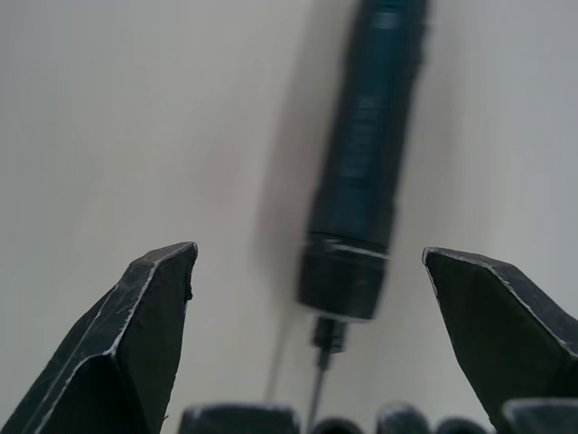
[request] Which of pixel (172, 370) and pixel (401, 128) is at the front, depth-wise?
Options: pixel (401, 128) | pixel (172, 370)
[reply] pixel (172, 370)
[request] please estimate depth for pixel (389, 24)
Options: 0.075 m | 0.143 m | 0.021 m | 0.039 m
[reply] 0.143 m
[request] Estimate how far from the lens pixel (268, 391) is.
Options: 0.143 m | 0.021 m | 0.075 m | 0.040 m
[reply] 0.143 m
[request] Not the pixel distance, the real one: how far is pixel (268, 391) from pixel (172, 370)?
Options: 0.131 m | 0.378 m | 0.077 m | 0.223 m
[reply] 0.077 m
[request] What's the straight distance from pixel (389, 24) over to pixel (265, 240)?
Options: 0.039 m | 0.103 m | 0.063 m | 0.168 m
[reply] 0.103 m
